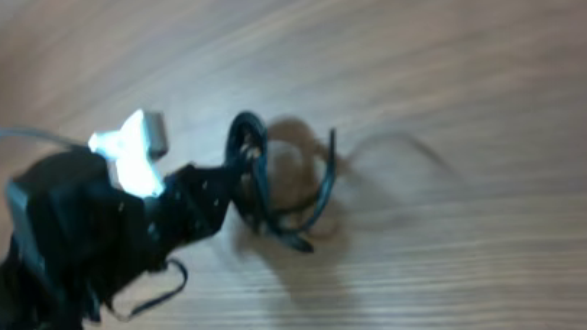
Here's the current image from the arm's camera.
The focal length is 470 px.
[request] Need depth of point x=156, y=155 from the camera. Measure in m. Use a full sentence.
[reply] The camera is separated from point x=156, y=155 by 0.42 metres.
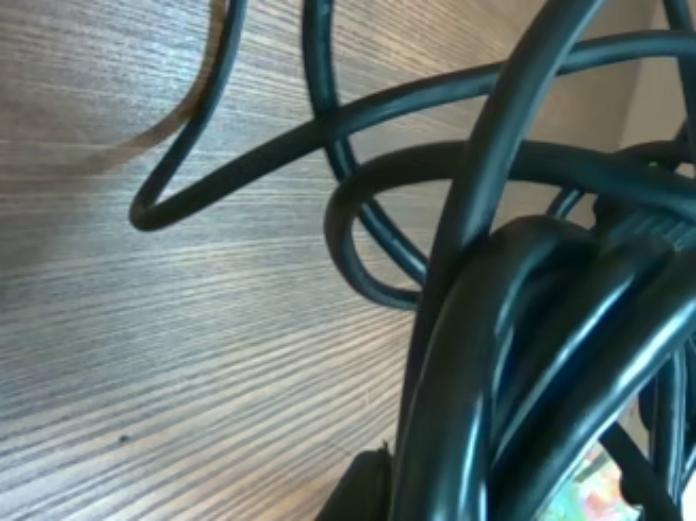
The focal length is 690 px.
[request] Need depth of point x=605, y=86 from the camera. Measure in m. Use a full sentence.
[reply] The camera is separated from point x=605, y=86 by 0.73 metres.
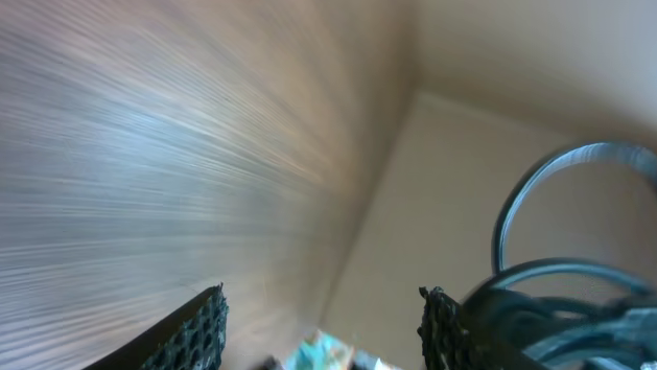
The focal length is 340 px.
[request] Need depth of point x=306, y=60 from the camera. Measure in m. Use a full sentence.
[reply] The camera is separated from point x=306, y=60 by 0.30 metres.
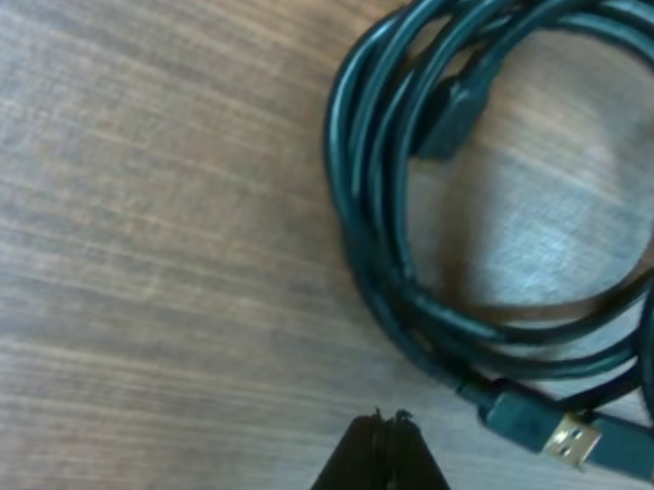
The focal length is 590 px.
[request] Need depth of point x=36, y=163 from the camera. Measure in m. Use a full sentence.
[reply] The camera is separated from point x=36, y=163 by 0.13 metres.
